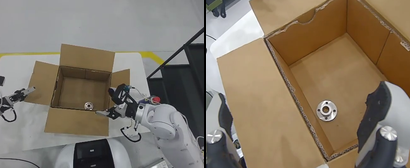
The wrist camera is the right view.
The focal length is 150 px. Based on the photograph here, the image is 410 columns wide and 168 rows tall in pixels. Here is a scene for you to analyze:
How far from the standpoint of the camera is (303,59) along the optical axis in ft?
1.588

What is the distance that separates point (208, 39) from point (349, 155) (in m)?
1.853

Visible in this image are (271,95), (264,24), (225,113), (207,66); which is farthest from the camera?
(207,66)

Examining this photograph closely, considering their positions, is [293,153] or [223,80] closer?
[293,153]

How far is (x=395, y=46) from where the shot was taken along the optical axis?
0.974 feet

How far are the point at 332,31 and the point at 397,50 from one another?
19.9cm

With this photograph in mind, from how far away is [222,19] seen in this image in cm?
162.8

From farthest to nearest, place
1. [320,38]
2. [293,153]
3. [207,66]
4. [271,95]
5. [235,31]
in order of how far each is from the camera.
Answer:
[207,66] → [235,31] → [320,38] → [271,95] → [293,153]

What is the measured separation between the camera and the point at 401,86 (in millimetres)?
350

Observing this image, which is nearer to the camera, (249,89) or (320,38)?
(249,89)

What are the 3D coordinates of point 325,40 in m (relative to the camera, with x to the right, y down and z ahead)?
(0.048, -0.131, 0.458)

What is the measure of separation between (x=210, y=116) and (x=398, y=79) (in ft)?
1.222

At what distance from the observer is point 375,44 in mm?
360

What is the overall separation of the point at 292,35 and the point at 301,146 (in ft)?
0.878

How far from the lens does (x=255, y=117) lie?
277 mm

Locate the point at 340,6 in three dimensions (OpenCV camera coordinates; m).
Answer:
(0.079, -0.193, 0.378)

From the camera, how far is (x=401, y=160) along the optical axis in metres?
0.073

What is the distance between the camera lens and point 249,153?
24.9 cm

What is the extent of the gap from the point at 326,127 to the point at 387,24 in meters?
0.278

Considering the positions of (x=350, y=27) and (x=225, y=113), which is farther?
(x=350, y=27)

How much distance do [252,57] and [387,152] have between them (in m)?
0.328

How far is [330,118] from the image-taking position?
0.396m

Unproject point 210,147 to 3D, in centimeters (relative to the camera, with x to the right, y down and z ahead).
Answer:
(-5.0, 3.2, 7.3)
